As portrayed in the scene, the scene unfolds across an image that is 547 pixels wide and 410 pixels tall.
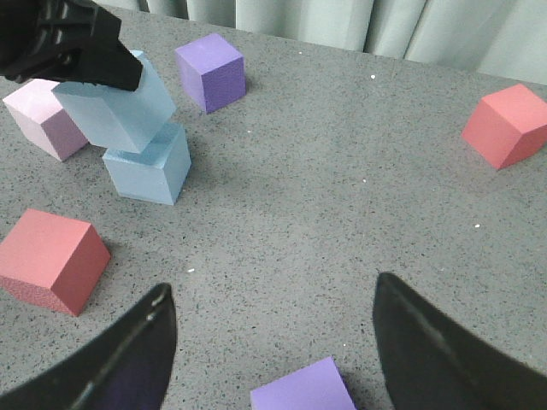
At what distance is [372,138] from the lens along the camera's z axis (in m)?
0.506

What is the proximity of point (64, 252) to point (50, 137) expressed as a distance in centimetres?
16.0

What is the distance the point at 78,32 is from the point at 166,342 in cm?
22.8

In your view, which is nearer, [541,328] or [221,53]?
[541,328]

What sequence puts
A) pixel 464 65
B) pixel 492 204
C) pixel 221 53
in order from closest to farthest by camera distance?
pixel 492 204 < pixel 221 53 < pixel 464 65

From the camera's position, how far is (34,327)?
0.362 meters

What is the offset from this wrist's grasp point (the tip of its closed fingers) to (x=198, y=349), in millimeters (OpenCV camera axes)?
(-63, 98, 238)

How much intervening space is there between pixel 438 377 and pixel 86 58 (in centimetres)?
27.9

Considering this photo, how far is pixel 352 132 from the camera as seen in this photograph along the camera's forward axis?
51.2cm

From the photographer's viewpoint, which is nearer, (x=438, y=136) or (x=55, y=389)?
(x=55, y=389)

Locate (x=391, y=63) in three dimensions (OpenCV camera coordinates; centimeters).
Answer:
(16.9, -18.4, 59.2)

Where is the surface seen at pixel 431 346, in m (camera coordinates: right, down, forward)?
(0.030, 0.029, 0.081)

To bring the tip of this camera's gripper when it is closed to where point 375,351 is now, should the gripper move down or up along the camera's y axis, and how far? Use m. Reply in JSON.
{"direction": "down", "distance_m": 0.100}

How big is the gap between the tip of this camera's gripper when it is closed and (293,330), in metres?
0.264

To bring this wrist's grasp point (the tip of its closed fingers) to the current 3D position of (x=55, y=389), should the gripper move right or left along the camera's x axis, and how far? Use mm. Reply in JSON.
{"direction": "left", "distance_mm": 37}

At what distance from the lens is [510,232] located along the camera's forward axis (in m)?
0.431

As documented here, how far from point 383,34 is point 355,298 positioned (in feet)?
1.271

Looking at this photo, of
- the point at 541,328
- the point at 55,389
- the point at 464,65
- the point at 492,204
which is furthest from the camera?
the point at 464,65

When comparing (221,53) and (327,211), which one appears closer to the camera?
(327,211)

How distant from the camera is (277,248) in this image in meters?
0.413

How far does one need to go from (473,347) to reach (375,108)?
490 millimetres

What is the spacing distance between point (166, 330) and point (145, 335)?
0.046ft

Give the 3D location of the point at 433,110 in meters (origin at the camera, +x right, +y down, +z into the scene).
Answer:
(0.207, -0.107, 0.538)

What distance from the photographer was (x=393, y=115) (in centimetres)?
53.1

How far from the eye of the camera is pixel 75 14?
0.839ft

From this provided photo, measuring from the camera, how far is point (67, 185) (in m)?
0.452

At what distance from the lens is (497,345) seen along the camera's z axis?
0.363 metres
